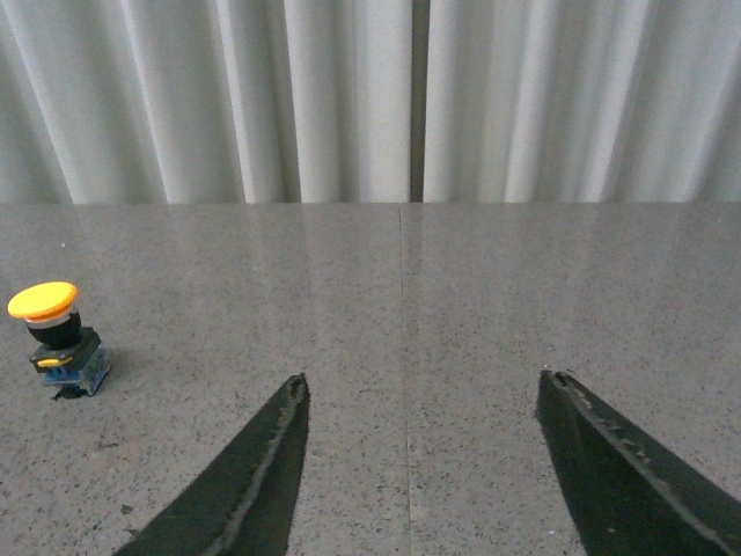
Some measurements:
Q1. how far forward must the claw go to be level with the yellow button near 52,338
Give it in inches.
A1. approx. 6 in

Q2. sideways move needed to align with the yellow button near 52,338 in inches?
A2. 9 in to the left

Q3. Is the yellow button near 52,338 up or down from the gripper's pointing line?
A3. down

